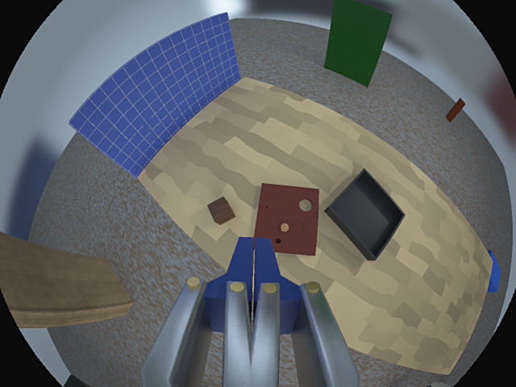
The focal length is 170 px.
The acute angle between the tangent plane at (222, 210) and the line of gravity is 89 degrees.
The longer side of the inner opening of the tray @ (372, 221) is 16.2 centimeters.
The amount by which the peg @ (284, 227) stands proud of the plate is 0.8 centimeters.
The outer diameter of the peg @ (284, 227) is 1.8 centimeters.
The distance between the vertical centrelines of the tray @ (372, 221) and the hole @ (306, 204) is 16.4 centimeters.
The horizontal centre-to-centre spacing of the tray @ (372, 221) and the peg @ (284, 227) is 21.5 centimeters.
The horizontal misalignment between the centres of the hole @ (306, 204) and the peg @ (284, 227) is 7.5 centimeters.
